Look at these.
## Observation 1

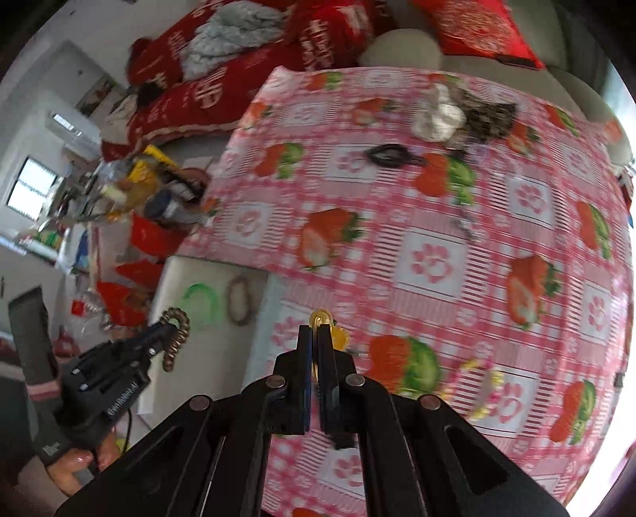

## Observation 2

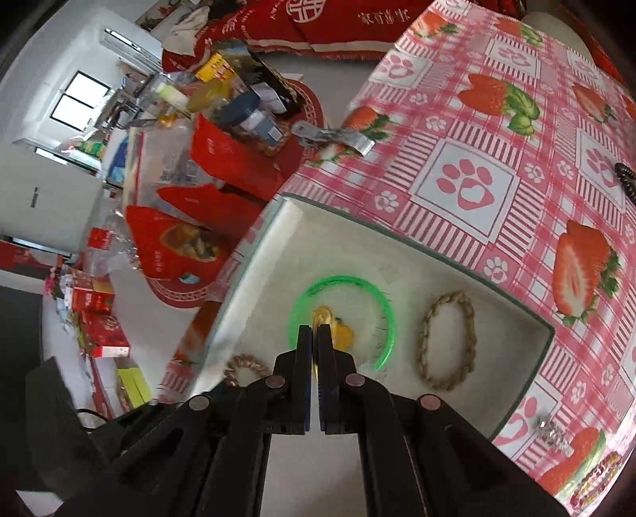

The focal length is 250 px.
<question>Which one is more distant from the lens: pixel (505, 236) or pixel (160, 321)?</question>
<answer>Pixel (160, 321)</answer>
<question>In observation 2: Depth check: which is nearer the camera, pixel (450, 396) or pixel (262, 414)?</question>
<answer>Pixel (262, 414)</answer>
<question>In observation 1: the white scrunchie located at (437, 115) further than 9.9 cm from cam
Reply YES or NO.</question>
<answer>YES</answer>
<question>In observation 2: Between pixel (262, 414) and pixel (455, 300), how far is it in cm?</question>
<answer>About 13.3 cm</answer>
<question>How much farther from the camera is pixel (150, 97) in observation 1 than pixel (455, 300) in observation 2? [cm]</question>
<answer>136.8 cm</answer>
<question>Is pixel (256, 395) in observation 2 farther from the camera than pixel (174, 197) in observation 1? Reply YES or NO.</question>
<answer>NO</answer>
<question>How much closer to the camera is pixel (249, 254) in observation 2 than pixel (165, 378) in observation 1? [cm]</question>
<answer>13.3 cm</answer>
